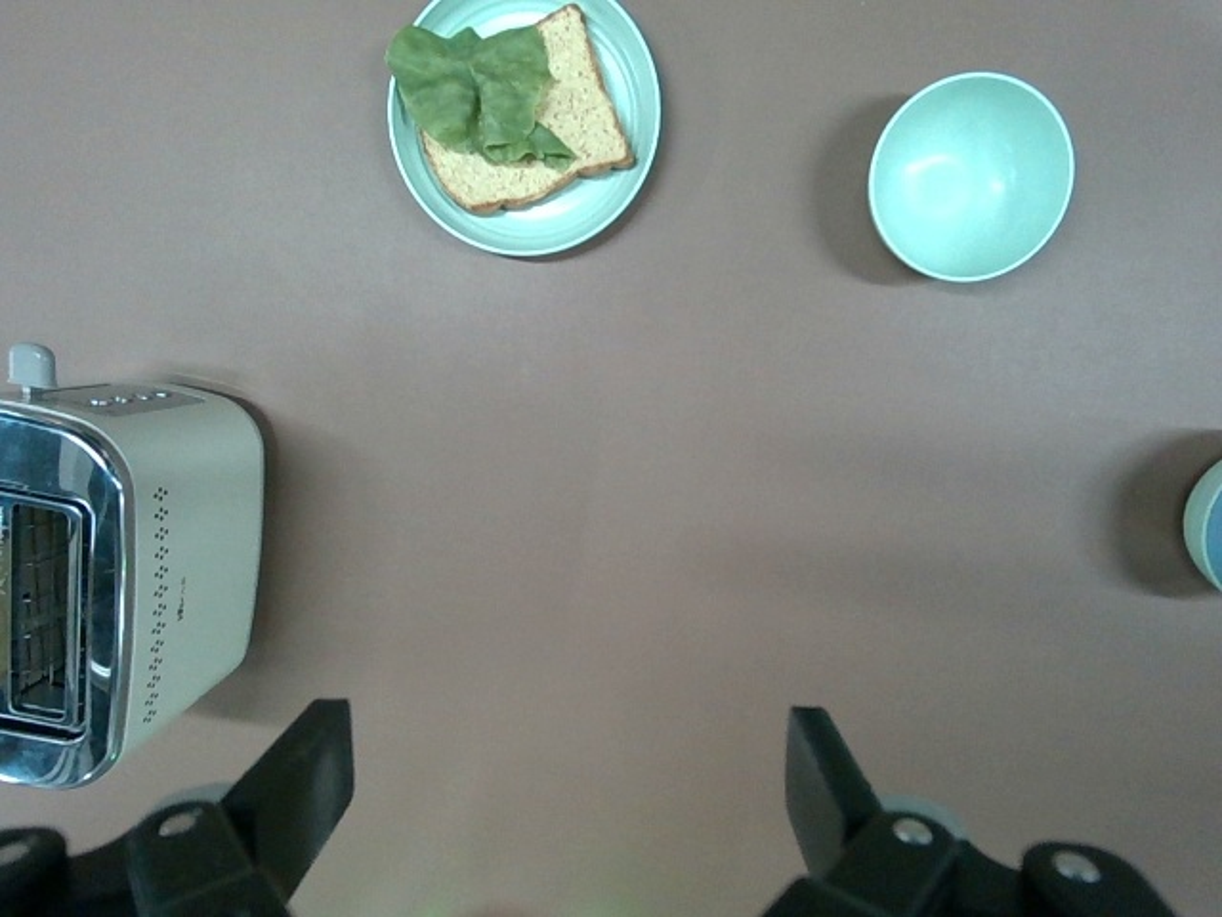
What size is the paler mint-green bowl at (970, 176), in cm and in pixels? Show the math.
True size ~ 13.6 cm
Edge pixels: (971, 73), (971, 281)
Size in the image = 281 - 73 = 208 px
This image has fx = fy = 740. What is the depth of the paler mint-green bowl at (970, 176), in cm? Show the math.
Depth = focal length * true size / size in the image = 740 * 13.6 / 208 = 48.4 cm
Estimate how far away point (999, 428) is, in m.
0.576
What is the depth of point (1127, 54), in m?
0.525
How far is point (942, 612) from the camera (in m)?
0.604
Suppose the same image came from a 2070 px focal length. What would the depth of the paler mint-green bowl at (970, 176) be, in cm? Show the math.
Depth = focal length * true size / size in the image = 2070 * 13.6 / 208 = 135.3 cm
